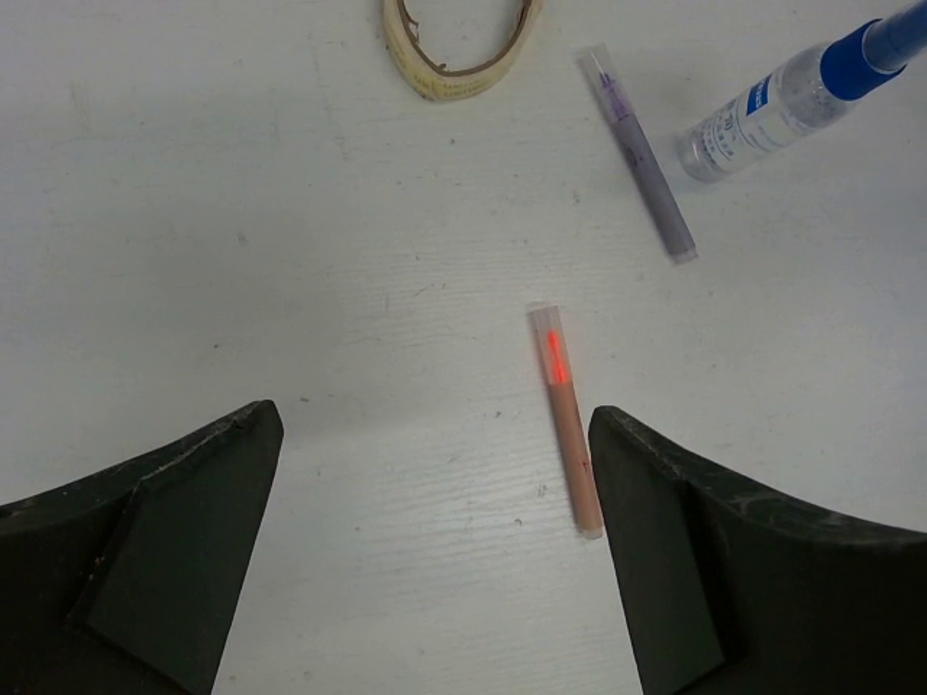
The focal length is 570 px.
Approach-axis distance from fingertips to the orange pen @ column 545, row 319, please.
0.113 m

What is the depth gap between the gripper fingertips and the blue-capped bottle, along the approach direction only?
0.135 m

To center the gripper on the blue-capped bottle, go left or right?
Right

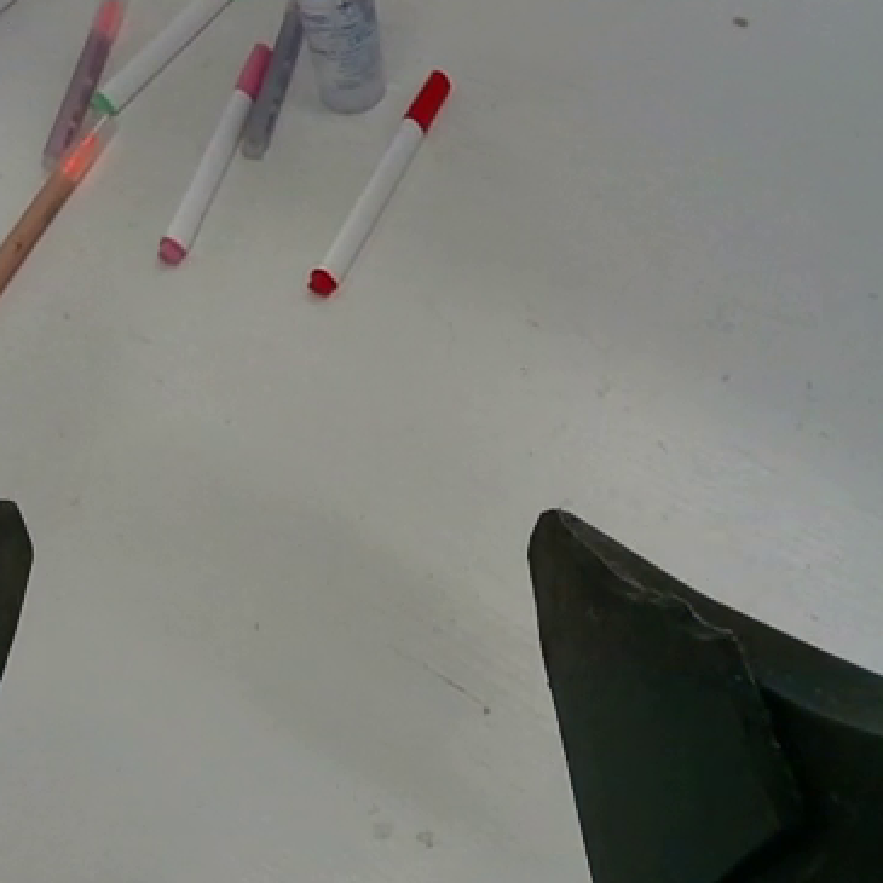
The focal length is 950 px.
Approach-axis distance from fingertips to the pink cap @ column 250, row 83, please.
0.332 m

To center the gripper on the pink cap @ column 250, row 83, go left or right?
Left

